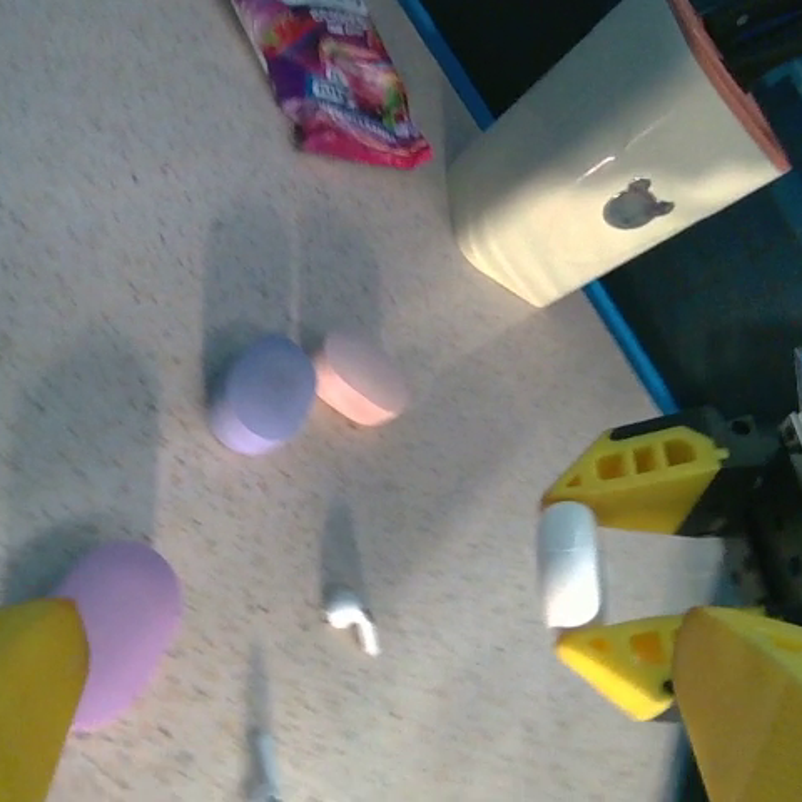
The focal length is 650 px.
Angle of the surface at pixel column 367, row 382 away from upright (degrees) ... 87°
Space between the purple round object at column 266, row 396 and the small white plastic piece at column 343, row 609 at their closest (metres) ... 0.067 m
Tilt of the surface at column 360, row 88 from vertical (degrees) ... 77°
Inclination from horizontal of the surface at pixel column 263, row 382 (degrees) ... 2°
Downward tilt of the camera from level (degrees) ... 38°
